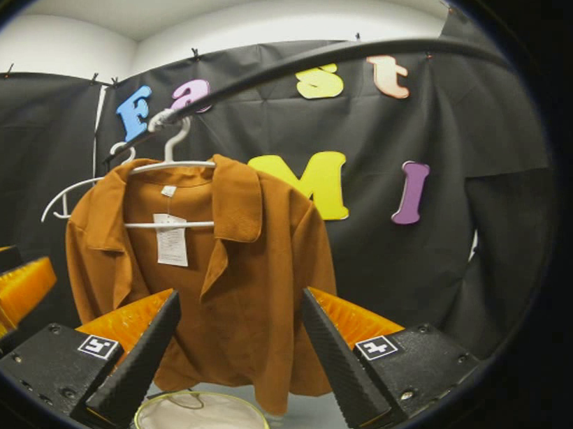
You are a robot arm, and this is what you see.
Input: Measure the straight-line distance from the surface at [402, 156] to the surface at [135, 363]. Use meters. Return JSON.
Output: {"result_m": 0.958}
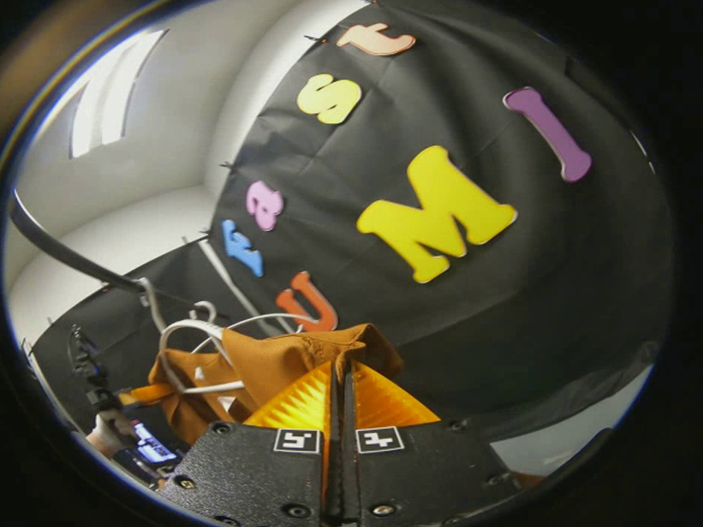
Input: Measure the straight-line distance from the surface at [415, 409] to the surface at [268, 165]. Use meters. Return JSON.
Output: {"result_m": 0.977}
